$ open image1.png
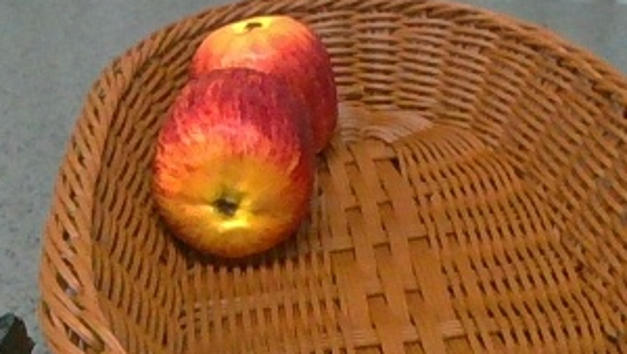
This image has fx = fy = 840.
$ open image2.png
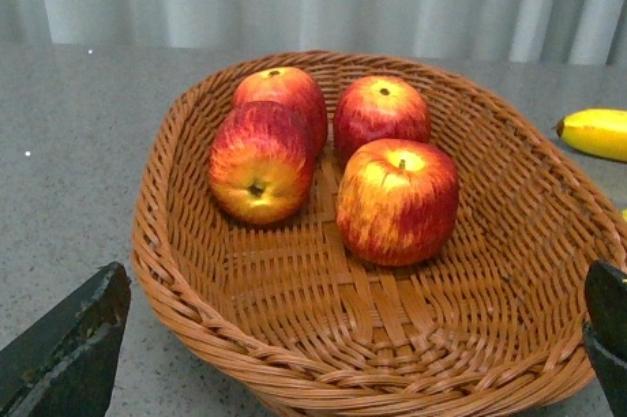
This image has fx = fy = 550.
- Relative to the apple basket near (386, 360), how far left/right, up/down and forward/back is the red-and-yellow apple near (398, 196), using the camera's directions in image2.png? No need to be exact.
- right: 10 mm, up: 75 mm, forward: 23 mm
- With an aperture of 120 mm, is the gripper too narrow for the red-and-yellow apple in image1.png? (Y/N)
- N
